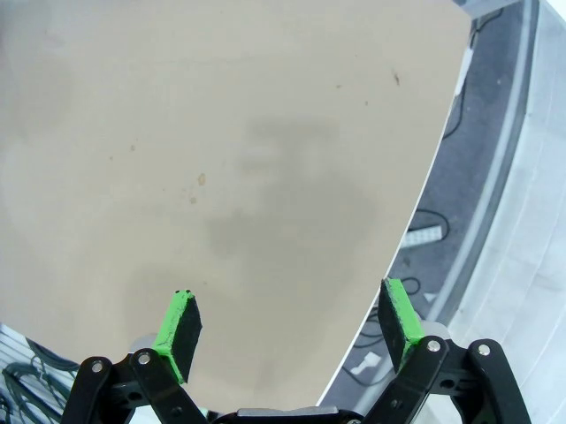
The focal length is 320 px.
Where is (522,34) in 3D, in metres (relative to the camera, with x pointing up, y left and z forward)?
(0.915, -1.181, 1.074)

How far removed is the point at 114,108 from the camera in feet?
0.92

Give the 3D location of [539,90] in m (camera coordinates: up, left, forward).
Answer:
(0.592, -1.182, 1.053)

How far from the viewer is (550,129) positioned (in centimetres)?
98.5

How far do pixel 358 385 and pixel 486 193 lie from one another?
1116mm

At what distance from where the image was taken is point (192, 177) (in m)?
0.31

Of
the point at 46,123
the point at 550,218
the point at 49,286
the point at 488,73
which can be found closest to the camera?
the point at 46,123

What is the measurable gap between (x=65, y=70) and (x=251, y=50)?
20.5cm

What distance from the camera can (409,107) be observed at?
0.31m

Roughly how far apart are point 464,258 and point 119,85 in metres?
1.45

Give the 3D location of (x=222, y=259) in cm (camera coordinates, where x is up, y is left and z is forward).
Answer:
(-4.3, 6.4, 33.1)

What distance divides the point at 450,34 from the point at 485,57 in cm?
118.7

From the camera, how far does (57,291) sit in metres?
0.32

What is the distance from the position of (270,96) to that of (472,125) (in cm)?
122.8

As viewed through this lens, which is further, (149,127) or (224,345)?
(224,345)

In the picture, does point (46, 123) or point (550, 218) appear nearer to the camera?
point (46, 123)

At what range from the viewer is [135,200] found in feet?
1.00

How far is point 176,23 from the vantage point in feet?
0.89

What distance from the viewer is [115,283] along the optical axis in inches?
12.70

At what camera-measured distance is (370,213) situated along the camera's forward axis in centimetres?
33.7

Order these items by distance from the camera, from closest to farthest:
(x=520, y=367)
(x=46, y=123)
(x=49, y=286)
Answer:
(x=46, y=123), (x=49, y=286), (x=520, y=367)

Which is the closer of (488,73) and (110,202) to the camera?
(110,202)

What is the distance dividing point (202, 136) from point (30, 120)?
21.0 cm
